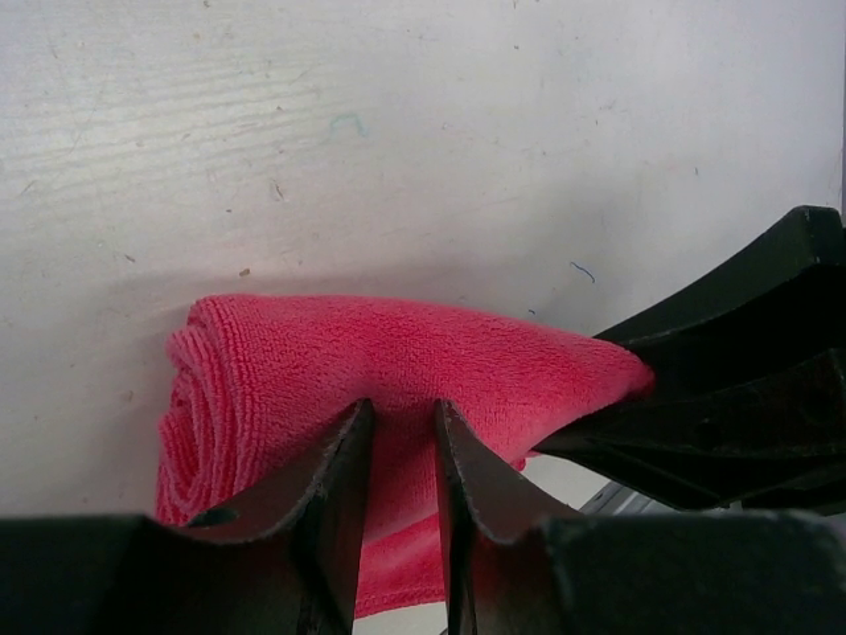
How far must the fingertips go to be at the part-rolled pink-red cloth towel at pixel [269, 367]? About 4.0cm straight-line.
